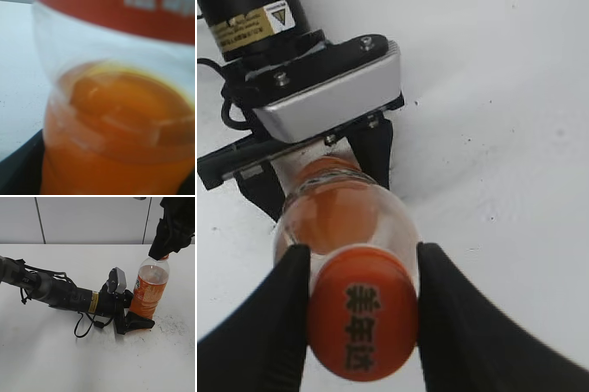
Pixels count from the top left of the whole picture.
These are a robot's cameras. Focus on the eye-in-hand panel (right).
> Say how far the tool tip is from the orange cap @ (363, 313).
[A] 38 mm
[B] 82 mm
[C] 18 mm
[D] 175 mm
[C] 18 mm
